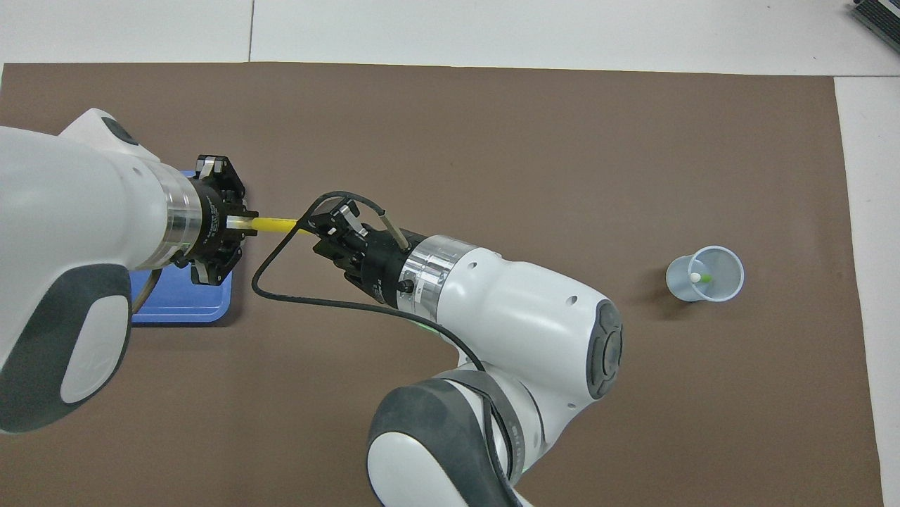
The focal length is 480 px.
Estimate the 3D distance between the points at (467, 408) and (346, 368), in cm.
56.3
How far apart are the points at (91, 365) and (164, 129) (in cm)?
74.5
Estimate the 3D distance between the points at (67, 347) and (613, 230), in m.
0.81
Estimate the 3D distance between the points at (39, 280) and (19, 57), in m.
0.99
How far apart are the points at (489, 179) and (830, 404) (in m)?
0.73
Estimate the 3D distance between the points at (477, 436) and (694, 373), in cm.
68.5
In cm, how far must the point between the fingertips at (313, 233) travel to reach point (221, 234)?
12.5
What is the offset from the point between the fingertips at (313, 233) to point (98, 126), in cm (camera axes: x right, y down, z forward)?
-11.2, -7.5, -18.7
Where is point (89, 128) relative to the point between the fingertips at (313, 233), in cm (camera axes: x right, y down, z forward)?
-11.9, -7.3, -18.8
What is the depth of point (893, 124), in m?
0.93
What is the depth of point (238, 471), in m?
0.82
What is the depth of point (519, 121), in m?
0.93
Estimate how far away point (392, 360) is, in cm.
85.3
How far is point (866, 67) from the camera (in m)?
0.94
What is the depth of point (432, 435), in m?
0.31
